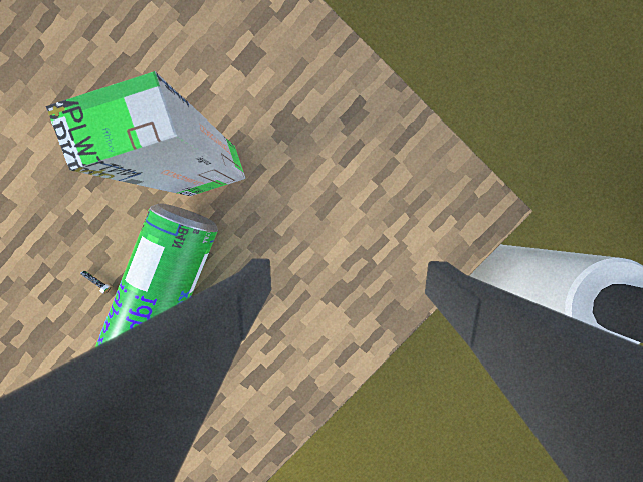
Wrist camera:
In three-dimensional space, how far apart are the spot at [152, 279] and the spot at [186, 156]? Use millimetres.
101
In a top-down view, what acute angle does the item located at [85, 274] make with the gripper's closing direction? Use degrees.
36
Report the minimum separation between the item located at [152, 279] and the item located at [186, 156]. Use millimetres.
12
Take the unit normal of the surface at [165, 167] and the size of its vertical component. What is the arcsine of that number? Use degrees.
0
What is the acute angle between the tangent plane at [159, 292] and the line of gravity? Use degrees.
60
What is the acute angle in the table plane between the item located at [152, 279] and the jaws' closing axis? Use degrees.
67
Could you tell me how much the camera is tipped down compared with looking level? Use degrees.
86
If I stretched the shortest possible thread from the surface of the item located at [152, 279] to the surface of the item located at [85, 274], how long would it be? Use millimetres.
29
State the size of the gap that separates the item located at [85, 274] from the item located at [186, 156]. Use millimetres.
114
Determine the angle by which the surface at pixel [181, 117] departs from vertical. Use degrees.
0
